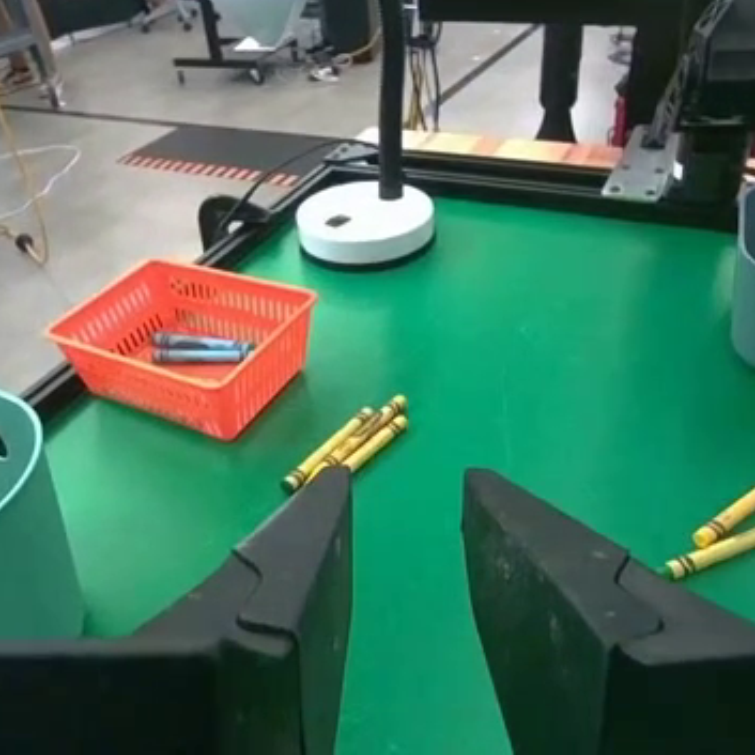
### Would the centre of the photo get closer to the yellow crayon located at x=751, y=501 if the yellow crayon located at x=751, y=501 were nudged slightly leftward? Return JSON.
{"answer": "yes"}

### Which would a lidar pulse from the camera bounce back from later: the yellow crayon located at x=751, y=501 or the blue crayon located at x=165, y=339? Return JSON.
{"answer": "the blue crayon"}

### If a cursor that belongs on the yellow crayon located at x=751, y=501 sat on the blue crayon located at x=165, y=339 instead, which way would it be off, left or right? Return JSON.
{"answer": "left"}

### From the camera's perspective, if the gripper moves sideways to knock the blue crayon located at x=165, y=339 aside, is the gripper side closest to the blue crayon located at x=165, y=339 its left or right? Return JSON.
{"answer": "left"}

